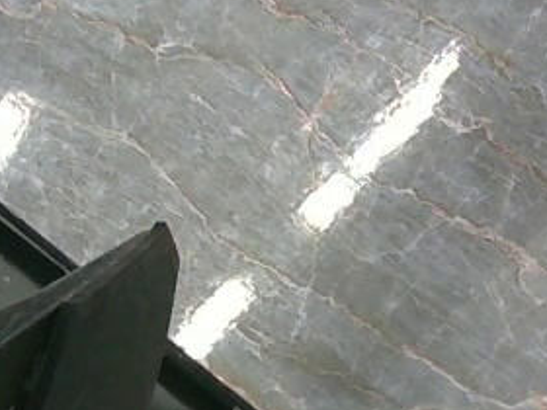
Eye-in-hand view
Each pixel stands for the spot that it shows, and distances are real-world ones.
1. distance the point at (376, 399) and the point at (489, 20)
I get 0.191 m.
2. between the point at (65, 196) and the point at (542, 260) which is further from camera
The point at (65, 196), I'd say.
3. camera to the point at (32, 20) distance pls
About 0.335 m.
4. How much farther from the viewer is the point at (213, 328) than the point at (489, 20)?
Roughly 0.105 m.
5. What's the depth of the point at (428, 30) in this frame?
Roughly 0.284 m from the viewpoint.
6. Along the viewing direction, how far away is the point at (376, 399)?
Estimated at 0.370 m.
